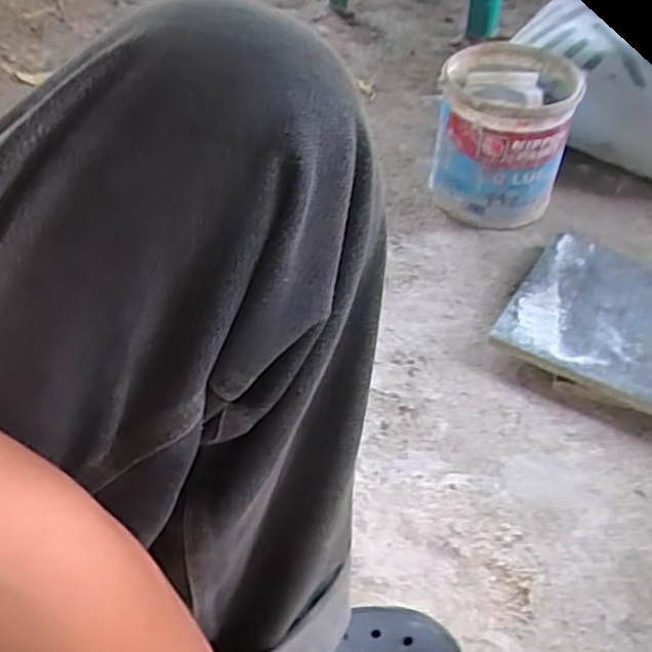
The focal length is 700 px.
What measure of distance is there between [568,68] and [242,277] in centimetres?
92.6

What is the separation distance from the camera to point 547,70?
3.319ft

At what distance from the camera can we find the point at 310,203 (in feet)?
0.736

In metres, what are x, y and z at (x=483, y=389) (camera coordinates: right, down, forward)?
(0.181, 0.072, 0.799)

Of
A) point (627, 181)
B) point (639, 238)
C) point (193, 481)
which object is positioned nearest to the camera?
point (193, 481)

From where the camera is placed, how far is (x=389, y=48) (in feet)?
5.005

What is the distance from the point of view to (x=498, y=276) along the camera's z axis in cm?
93.8

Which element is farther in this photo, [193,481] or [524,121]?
[524,121]

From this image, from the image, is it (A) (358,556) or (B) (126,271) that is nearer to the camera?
(B) (126,271)

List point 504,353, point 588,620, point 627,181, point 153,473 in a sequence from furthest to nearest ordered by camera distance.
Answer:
point 627,181
point 504,353
point 588,620
point 153,473

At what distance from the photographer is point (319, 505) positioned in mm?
341

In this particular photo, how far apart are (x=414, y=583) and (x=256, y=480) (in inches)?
15.51

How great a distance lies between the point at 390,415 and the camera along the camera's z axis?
0.762 m

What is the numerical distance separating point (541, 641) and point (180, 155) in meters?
0.543

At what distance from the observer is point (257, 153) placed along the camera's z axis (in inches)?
8.34

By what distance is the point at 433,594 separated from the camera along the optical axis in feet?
2.019

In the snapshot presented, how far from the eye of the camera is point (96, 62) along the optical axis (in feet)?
0.723

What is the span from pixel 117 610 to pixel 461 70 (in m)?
0.954

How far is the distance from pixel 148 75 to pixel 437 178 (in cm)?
87.4

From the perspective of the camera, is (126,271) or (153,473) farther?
(153,473)

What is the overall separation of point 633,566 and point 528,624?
12.3 centimetres

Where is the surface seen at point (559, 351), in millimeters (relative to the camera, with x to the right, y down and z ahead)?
(269, 29, 802)

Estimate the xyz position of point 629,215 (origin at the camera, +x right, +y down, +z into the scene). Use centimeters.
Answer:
(45.9, -16.6, 105.2)
